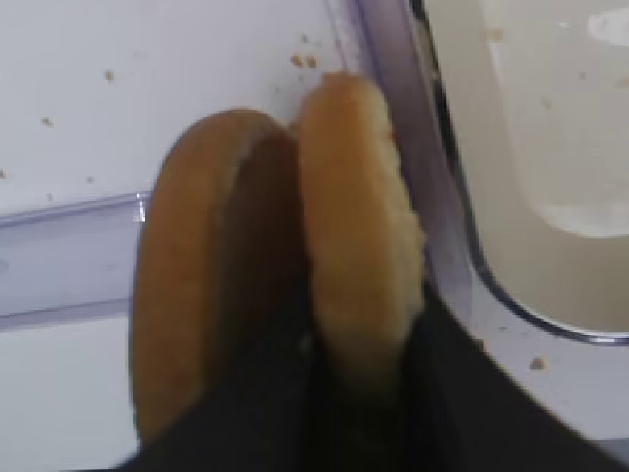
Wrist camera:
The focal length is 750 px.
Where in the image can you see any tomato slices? Not found.
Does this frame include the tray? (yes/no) Yes.
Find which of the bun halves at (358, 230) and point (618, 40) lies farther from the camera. Point (618, 40).
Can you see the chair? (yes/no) No.
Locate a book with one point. Not found.
